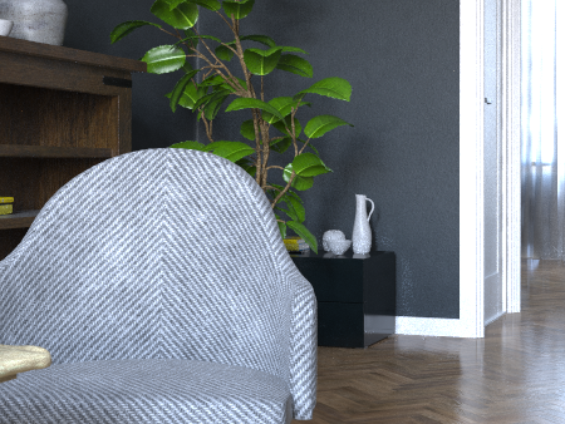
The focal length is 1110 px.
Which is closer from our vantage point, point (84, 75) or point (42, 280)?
point (42, 280)

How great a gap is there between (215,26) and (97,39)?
94cm

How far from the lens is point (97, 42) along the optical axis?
4.74m

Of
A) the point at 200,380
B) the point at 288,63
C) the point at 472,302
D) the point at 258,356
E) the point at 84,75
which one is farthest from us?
the point at 472,302

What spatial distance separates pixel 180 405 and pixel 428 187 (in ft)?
11.5

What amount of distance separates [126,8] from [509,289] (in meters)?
2.52

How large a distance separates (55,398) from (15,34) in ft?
7.28

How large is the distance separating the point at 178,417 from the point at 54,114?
267cm

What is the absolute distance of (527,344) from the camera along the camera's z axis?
4.86 metres

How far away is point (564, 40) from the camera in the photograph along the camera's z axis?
9.32 meters

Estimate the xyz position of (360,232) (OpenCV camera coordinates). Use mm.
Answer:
(353, 92, 4987)

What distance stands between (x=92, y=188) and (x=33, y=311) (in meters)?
0.26

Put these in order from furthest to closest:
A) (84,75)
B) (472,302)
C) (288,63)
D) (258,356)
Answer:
(472,302) > (288,63) > (84,75) > (258,356)

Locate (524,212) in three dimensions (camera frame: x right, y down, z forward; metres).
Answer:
(2.08, 0.01, 9.51)

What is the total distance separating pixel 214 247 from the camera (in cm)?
214

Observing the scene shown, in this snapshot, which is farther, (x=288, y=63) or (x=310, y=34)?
(x=310, y=34)

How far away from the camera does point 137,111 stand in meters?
5.07

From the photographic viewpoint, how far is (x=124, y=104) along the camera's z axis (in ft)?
13.6

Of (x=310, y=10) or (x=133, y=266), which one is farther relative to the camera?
(x=310, y=10)

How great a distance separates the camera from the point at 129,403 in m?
1.80

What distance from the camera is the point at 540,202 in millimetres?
9424

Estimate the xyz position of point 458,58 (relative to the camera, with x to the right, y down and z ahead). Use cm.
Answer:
(81, -71, 508)

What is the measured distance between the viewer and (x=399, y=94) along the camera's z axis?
5.19 meters
